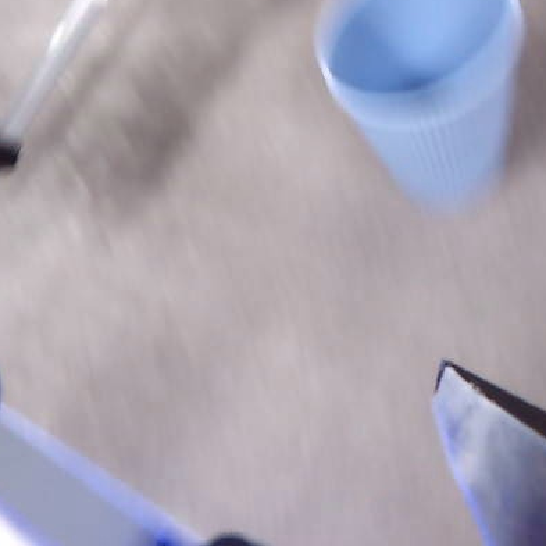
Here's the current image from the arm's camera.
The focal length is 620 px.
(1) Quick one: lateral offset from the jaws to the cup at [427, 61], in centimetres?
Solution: right by 10.5
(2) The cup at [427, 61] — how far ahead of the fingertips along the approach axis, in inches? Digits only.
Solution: 8.5
